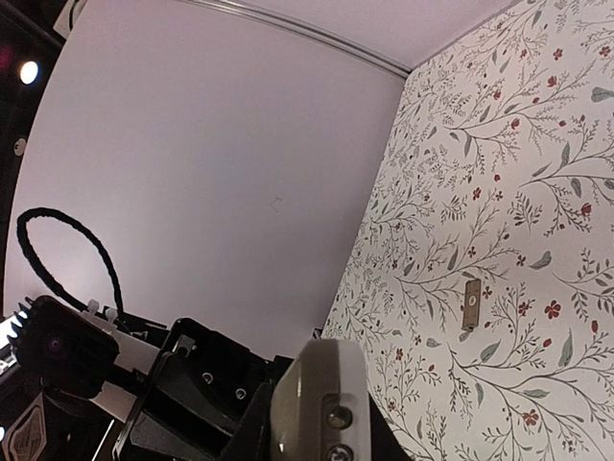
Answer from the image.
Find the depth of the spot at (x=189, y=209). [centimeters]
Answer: Approximately 75.2cm.
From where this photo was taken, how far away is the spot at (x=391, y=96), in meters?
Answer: Approximately 0.813m.
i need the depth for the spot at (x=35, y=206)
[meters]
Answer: I'd say 0.667m.
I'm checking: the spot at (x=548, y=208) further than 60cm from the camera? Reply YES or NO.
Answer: NO
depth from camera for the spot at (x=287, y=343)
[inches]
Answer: Close to 32.8in.
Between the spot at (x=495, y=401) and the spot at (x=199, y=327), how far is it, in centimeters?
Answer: Straight line: 27.4cm.
